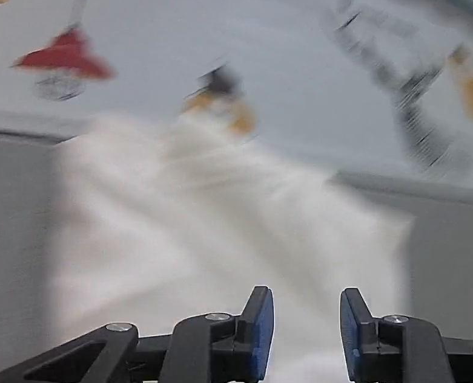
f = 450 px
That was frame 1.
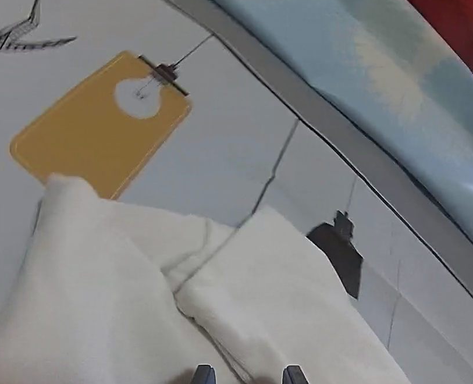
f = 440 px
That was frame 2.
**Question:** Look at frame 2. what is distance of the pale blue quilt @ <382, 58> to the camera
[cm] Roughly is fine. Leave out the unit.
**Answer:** 44

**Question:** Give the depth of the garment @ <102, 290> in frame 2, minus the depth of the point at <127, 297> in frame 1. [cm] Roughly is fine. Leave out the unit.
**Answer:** -8

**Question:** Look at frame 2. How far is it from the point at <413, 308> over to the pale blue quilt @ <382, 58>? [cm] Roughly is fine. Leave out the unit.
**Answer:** 27

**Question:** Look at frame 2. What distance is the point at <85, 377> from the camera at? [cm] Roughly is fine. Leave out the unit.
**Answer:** 14

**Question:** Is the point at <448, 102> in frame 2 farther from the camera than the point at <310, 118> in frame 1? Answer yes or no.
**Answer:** yes

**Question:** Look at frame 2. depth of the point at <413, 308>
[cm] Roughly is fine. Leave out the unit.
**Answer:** 31

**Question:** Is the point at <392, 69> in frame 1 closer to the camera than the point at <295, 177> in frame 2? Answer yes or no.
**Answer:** no

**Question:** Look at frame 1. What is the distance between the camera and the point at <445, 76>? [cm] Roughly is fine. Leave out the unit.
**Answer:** 54

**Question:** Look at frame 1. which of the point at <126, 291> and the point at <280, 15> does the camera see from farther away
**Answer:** point at <280, 15>

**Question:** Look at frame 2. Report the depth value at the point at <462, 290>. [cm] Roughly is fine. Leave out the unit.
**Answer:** 38

